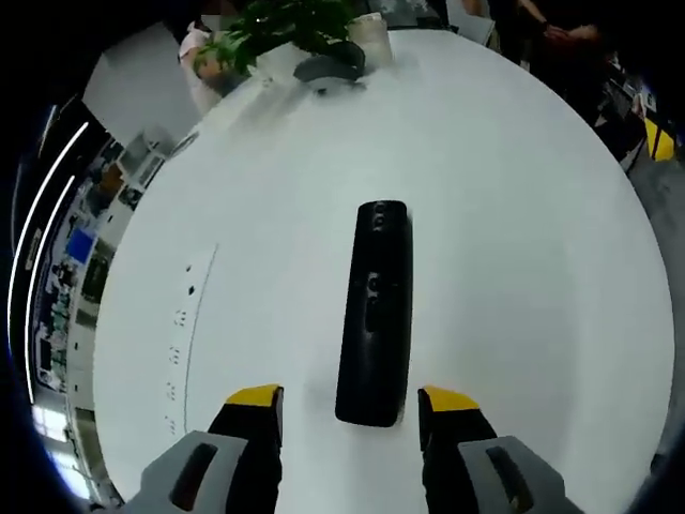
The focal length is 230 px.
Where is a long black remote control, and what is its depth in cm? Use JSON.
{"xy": [377, 334], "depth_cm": 13.5}
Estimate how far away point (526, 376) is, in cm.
10.9
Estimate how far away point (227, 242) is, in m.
0.22
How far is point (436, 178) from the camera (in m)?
0.18
